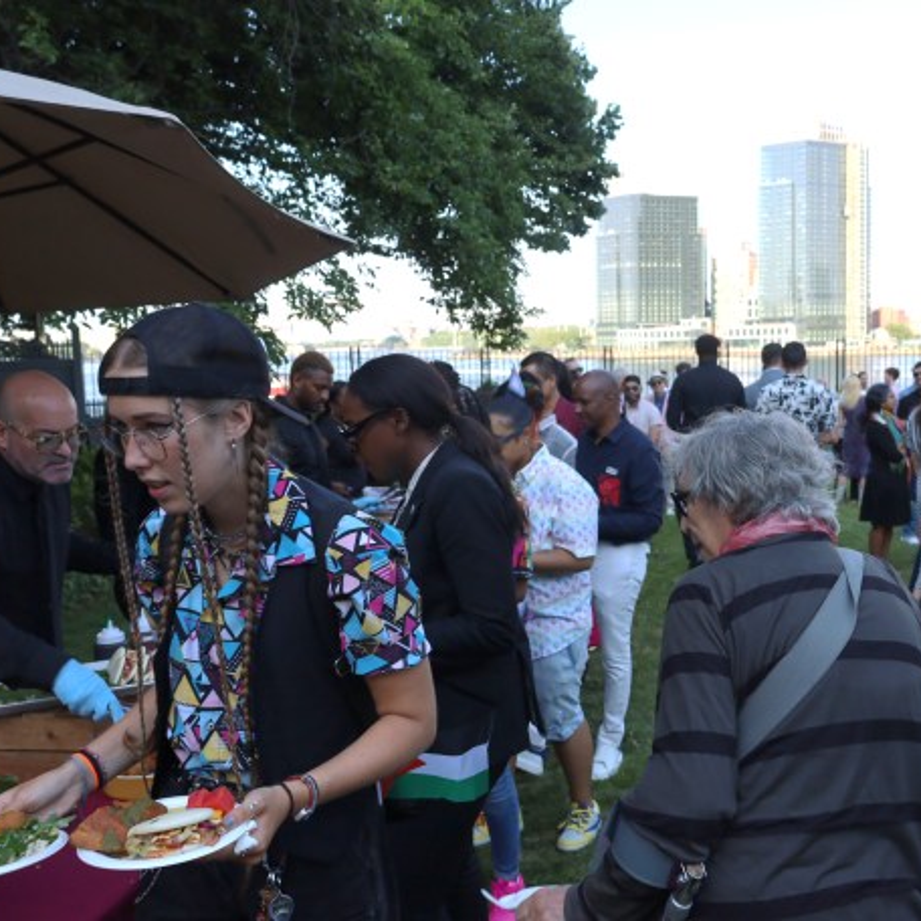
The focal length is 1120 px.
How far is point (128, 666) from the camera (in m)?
3.186
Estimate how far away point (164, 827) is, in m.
1.870
